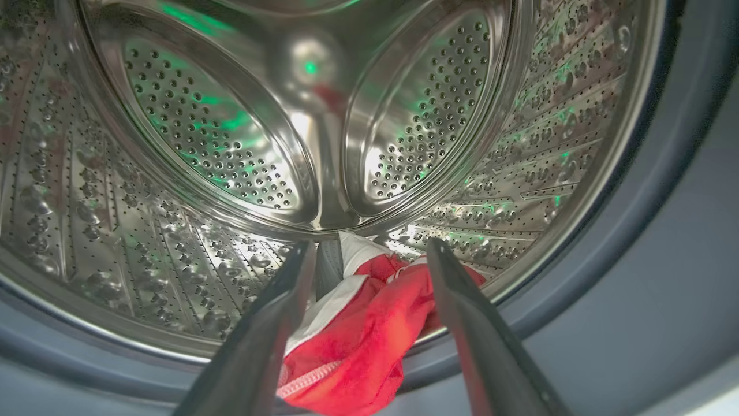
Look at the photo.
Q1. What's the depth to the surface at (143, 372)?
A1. About 15.0cm from the camera.

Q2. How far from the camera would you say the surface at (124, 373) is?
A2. Looks like 14.4cm.

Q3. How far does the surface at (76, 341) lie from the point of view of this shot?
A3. About 13.3cm.

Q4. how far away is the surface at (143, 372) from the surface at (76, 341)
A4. Around 3.6cm.

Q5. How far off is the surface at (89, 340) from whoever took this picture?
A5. The depth is 13.7cm.

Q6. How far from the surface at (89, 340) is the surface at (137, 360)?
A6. My estimate is 2.6cm.

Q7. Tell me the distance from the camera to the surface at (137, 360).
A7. Looks like 15.0cm.

